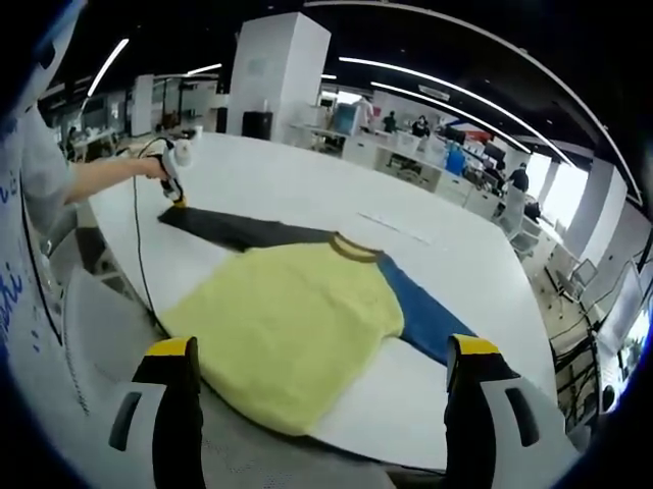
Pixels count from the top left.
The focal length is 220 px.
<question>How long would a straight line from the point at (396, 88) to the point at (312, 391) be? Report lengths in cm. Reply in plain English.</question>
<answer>The segment joining the point at (396, 88) and the point at (312, 391) has a length of 699.7 centimeters.</answer>
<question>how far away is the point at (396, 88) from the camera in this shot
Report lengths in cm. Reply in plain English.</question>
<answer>The point at (396, 88) appears at a camera distance of 482.7 centimeters.</answer>
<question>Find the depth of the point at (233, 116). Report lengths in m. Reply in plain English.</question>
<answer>The depth of the point at (233, 116) is 2.692 meters.</answer>
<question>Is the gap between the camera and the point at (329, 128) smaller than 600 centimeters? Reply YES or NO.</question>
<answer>YES</answer>
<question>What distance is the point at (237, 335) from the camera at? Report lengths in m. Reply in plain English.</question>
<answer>In this image, the depth of the point at (237, 335) is roughly 0.276 meters.</answer>
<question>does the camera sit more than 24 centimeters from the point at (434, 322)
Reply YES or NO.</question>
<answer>YES</answer>
